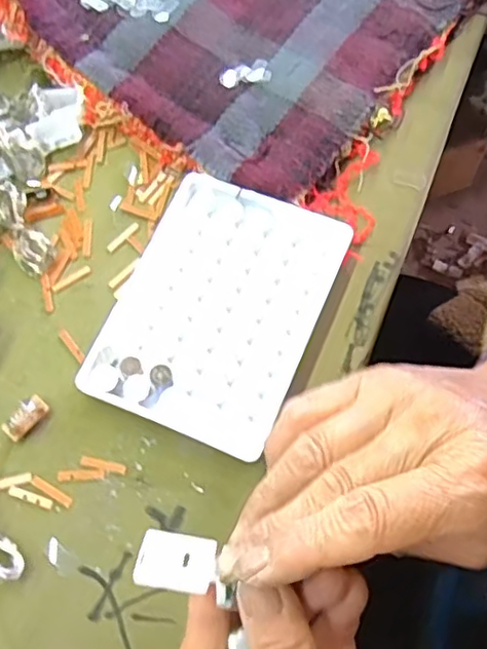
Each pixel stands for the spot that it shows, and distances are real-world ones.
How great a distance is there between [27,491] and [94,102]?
216 millimetres

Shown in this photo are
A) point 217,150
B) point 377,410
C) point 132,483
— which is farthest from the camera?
point 217,150

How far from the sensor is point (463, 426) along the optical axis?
0.664 ft

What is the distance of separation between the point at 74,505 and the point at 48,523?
0.53 inches

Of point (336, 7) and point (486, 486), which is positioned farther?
point (336, 7)

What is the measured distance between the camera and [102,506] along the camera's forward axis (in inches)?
11.37

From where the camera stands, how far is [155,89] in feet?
1.187

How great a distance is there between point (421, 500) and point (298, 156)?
0.206 m

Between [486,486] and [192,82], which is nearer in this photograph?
[486,486]

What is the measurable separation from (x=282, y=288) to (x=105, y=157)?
0.132m

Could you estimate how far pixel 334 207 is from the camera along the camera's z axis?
343 mm

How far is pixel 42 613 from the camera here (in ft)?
0.891

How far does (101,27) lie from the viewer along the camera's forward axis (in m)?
0.377

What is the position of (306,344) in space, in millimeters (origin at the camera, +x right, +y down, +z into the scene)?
(31, 10, 309)

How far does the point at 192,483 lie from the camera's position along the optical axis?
29.2 cm

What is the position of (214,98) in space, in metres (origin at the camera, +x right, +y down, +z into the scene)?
(-0.016, -0.126, 0.355)

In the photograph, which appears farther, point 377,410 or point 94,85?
point 94,85

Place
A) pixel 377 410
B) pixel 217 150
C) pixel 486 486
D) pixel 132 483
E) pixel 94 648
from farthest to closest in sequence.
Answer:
pixel 217 150 > pixel 132 483 > pixel 94 648 > pixel 377 410 > pixel 486 486

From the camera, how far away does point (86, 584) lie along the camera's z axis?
27.7 cm

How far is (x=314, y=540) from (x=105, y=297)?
18.3 centimetres

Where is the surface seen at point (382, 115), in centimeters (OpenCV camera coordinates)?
(7.7, -11.6, 35.3)

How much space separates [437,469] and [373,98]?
0.232 m

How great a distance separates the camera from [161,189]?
0.354 meters
